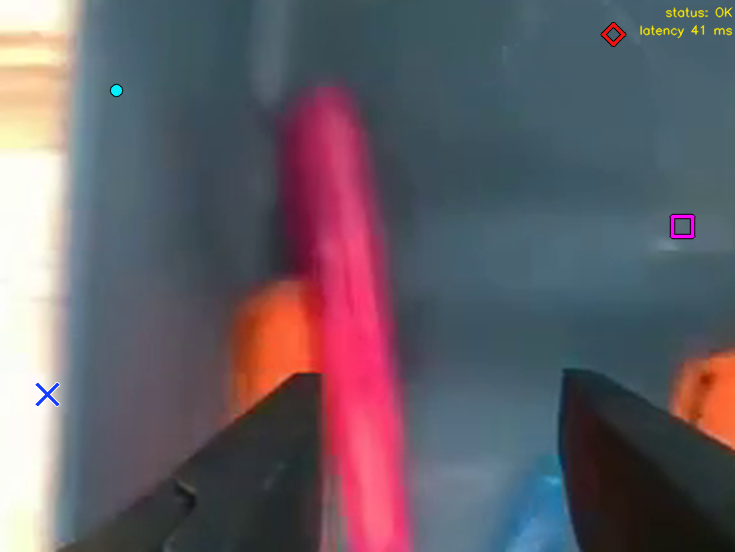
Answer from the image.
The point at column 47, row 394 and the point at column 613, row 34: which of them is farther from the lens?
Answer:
The point at column 47, row 394.
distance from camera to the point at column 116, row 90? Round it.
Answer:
4 inches.
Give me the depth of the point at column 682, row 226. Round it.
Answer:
6 inches.
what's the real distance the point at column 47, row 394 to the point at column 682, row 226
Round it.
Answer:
5 inches.
